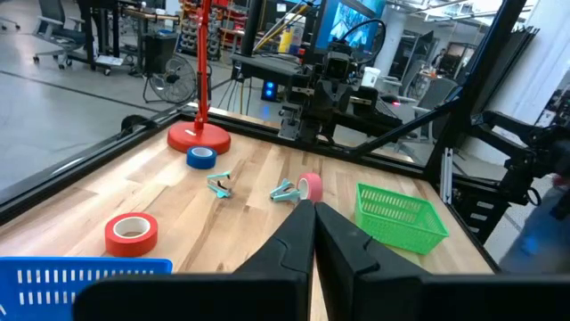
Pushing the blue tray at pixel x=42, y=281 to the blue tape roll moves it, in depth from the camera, farther
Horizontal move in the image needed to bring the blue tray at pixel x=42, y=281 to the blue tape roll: right.
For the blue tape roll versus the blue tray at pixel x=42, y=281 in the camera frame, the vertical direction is up.
